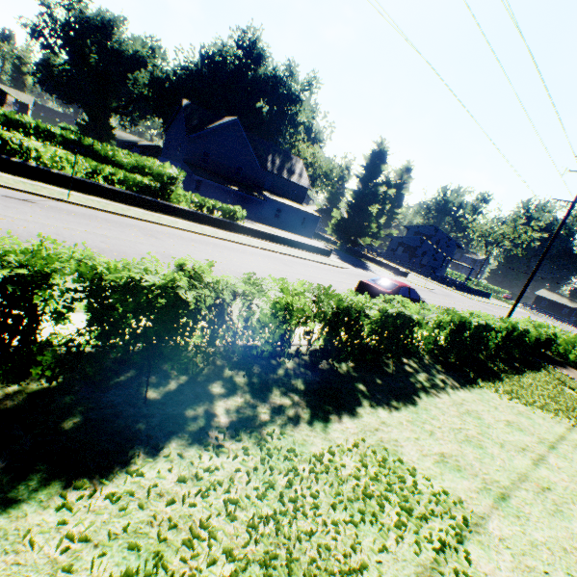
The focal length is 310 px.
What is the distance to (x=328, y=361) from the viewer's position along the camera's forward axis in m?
7.94

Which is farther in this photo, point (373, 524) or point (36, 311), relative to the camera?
point (373, 524)

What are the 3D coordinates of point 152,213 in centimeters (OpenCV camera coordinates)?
(-817, -453, 1823)

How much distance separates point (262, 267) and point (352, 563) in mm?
12935

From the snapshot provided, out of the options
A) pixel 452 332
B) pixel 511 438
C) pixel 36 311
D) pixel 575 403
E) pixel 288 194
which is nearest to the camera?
pixel 36 311

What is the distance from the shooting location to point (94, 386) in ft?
13.5

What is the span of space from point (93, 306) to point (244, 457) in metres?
2.80

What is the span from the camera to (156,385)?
4817 millimetres

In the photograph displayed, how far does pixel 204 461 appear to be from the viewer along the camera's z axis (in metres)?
3.84

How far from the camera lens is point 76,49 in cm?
5899

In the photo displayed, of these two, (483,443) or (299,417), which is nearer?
(299,417)

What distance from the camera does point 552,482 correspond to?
6.45 meters

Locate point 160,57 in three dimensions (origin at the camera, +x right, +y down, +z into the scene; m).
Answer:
(-26.14, -47.17, 61.19)

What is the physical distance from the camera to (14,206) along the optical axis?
1048 centimetres

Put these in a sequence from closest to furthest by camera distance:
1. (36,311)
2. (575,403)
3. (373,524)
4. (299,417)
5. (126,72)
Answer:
(36,311), (373,524), (299,417), (575,403), (126,72)

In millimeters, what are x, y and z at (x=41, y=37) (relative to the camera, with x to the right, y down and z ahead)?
(-48528, -49500, 58407)

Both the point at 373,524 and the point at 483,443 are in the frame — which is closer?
the point at 373,524

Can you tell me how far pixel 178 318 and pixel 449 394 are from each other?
7.82 metres

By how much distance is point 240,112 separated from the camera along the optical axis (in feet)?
165

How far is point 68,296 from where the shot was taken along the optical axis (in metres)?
6.12

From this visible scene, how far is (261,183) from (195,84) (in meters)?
20.6

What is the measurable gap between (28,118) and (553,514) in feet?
178

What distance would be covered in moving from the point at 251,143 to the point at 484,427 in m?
45.5
